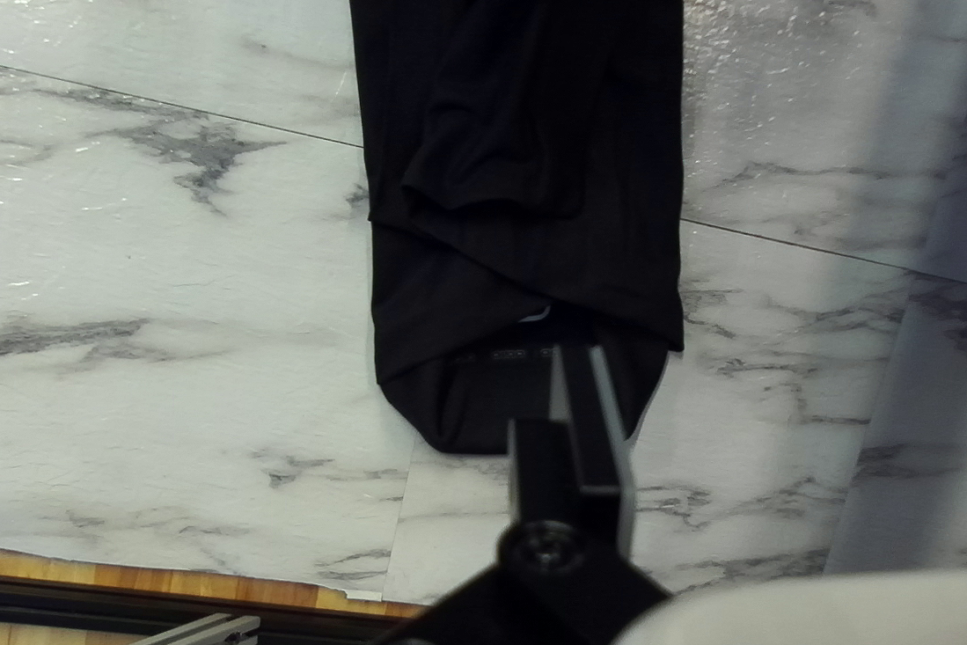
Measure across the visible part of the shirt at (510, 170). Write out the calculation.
True size ≈ 18.8 cm
Endpoints: (366, 170), (682, 170)
Apparent size = 682 - 366 = 316 px
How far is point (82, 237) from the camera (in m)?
0.513
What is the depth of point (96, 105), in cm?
49.9
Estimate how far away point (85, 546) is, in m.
0.554
